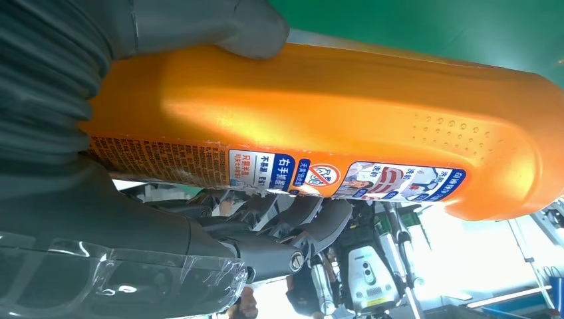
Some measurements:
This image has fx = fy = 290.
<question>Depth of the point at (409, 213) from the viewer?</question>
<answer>~231.2 centimeters</answer>
